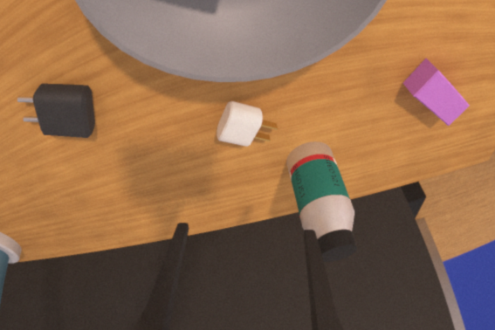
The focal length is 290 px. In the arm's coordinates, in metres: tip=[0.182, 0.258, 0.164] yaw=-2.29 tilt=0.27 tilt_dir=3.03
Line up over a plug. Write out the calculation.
Plug: pixel (242, 124)
Spot straight below the gripper: (234, 130)
Offset right in the image ≈ 0.005 m
Offset up in the image ≈ 0.005 m
Image right, in the arm's axes = (cos(yaw), sin(yaw)) = (cos(-2.29), sin(-2.29)) = (-0.659, -0.752)
Image up, in the arm's axes = (-sin(yaw), cos(yaw)) = (0.752, -0.659)
Move = offset right × image right + offset up × image up = 0.005 × (-0.659, -0.752) + 0.005 × (0.752, -0.659) = (0.000, -0.007) m
Target = tip + move = (0.182, 0.258) + (0.000, -0.007) = (0.182, 0.251) m
Length of the move = √(0.000² + (-0.007)²) = 0.007 m
Lined up already (within 0.02 m)? 0.007 < 0.02, so yes
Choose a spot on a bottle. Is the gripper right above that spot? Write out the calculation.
Bottle: pixel (322, 199)
Spot straight below the gripper: (234, 130)
Offset right in the image ≈ 0.062 m
Offset up in the image ≈ -0.036 m
Image right, in the arm's axes = (cos(yaw), sin(yaw)) = (cos(-2.29), sin(-2.29)) = (-0.659, -0.752)
Image up, in the arm's axes = (-sin(yaw), cos(yaw)) = (0.752, -0.659)
Move = offset right × image right + offset up × image up = 0.062 × (-0.659, -0.752) + (-0.036) × (0.752, -0.659) = (-0.068, -0.023) m
Target = tip + move = (0.182, 0.258) + (-0.068, -0.023) = (0.114, 0.235) m
Length of the move = √((-0.068)² + (-0.023)²) = 0.072 m
Lined up (within 0.02 m)? 0.072 ≥ 0.02, so no
